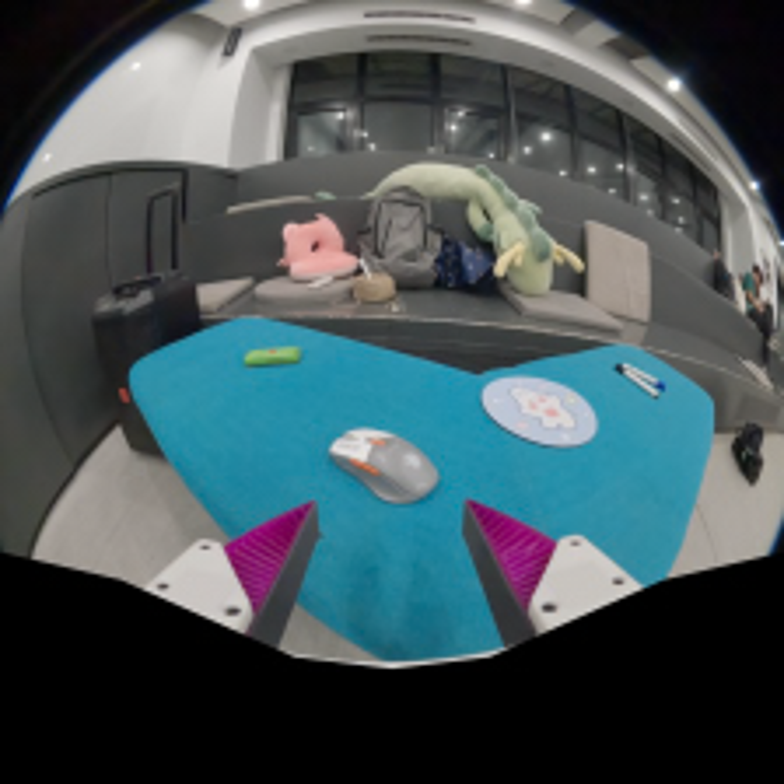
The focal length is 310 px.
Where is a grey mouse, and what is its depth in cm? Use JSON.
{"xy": [390, 467], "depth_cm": 30.4}
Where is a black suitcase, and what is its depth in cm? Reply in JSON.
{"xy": [141, 316], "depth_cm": 58.9}
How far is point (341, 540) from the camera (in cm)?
25.6
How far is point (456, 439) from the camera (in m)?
0.39
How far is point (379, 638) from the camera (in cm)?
17.5
